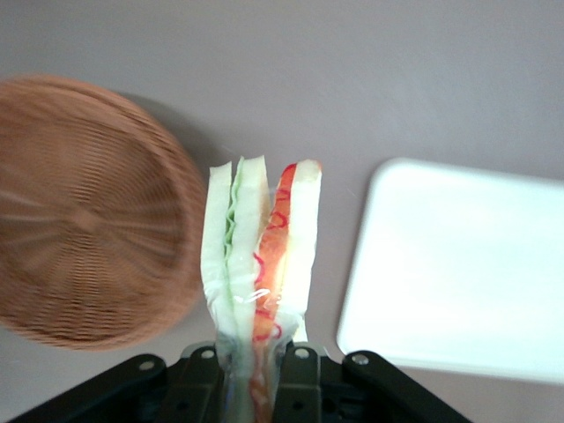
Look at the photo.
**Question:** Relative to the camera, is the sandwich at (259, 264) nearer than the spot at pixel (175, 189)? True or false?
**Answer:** True.

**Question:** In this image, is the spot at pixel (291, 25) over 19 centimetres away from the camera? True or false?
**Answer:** True.

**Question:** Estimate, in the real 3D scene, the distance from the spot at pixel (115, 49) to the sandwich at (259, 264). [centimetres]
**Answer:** 33.3 centimetres.

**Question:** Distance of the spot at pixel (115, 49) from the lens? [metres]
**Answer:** 0.344 metres.

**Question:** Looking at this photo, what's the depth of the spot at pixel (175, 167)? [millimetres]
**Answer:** 326 millimetres.

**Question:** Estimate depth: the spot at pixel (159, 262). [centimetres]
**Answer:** 40.0 centimetres.

